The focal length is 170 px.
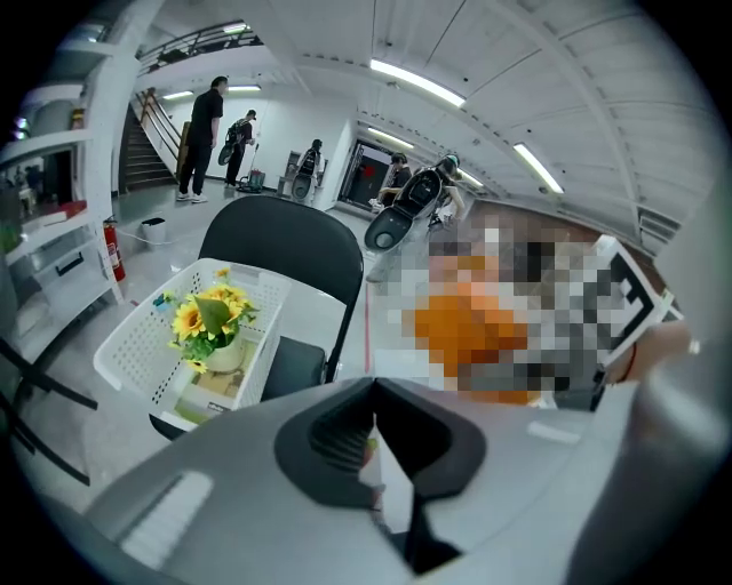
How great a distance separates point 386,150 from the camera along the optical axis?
474.0cm

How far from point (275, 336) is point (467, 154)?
522.3cm

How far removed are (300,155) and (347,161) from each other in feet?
8.085

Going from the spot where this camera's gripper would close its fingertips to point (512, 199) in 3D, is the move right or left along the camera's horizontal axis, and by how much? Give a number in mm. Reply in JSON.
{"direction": "right", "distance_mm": 4139}

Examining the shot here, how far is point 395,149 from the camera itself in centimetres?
441.2

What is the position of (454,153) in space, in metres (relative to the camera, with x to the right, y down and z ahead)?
(2.184, -3.660, 3.530)

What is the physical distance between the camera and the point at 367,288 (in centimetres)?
185.3

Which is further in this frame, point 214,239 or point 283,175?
point 283,175

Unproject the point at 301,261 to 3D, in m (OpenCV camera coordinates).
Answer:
(-0.171, -0.077, 0.400)

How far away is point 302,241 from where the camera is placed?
1.295 feet

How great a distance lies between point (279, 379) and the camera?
38.9 centimetres

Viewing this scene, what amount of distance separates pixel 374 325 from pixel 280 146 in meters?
4.215

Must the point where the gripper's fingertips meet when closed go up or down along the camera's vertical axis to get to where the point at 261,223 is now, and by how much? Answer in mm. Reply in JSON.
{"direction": "up", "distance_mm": 226}

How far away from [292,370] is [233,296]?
0.826 feet

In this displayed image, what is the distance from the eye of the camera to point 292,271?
1.321 ft

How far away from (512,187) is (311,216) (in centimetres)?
572.9

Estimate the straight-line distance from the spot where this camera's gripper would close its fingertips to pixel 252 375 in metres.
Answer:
0.219

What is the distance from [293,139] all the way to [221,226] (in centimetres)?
413.8

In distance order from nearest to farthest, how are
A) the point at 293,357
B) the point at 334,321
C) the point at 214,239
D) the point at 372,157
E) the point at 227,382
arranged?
the point at 227,382, the point at 214,239, the point at 293,357, the point at 334,321, the point at 372,157

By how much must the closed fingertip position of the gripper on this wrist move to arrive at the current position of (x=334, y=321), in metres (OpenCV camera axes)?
(-0.277, 0.160, 1.124)

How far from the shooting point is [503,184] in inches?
143.39

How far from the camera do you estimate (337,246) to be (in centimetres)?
40.8

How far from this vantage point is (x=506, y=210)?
404.9cm

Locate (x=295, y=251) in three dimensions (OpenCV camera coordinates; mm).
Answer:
(-185, -100, 396)

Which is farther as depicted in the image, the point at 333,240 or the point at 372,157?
the point at 372,157

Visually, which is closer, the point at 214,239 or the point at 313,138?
the point at 214,239

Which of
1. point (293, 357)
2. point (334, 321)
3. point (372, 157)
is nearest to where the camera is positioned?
point (293, 357)
